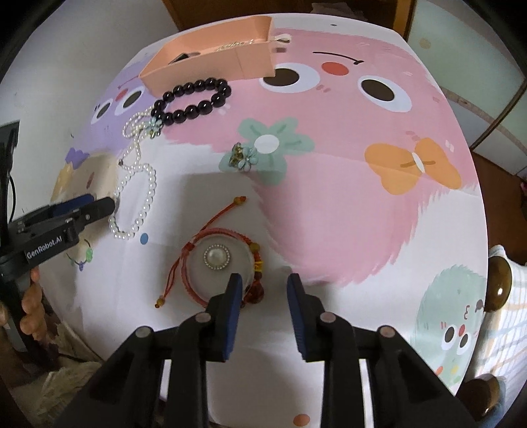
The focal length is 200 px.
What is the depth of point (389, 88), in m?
0.160
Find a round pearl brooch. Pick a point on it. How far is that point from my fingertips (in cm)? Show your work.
Where the fingertips would meet: at (265, 282), depth: about 12.9 cm
Round pearl brooch: at (215, 257), depth: about 14.2 cm
Ahead = object depth - fingertip depth = 14.2 - 12.9 = 1.3 cm
Right of the fingertips: about -3.6 cm
Down from the fingertips: about -1.4 cm
Total distance = sqrt(ahead^2 + right^2 + down^2) = sqrt(1.3^2 + (-3.6)^2 + (-1.4)^2) = 4.1 cm
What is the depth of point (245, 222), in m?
0.146
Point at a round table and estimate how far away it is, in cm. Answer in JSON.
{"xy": [378, 214], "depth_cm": 13.2}
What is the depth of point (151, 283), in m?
0.146
